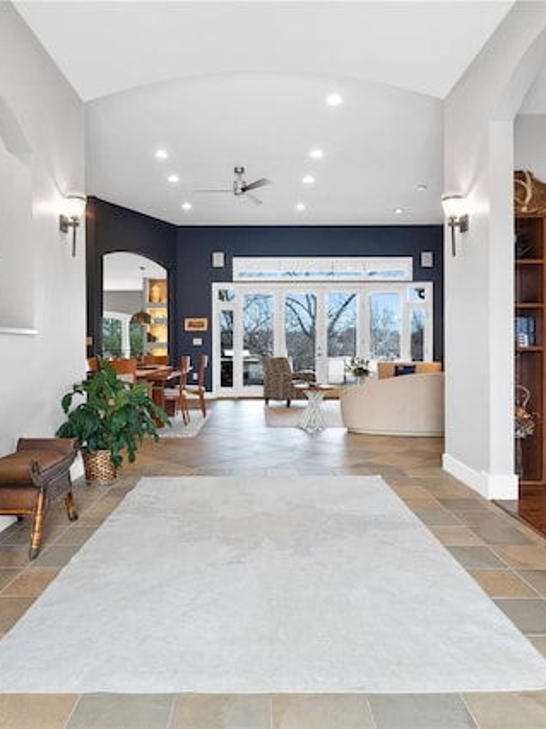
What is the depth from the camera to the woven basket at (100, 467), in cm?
440.2
